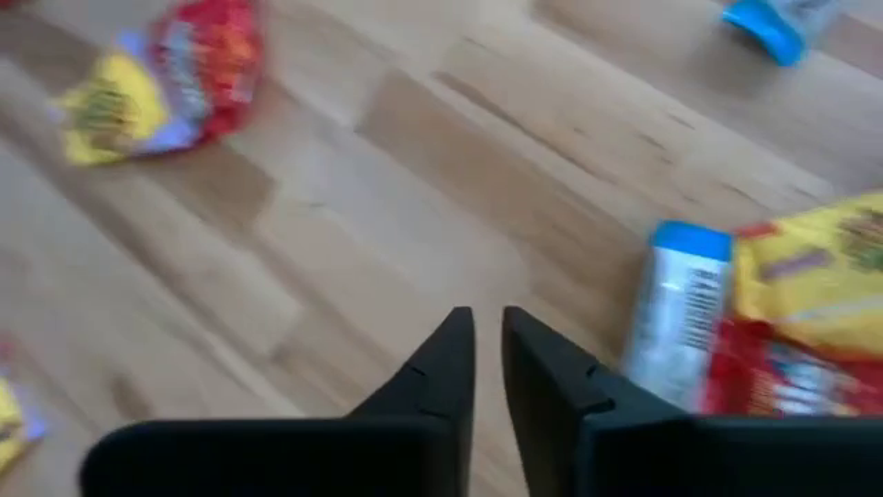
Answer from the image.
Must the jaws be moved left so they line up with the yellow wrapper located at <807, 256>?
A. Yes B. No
B.
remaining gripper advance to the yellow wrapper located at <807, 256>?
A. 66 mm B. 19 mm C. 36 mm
A.
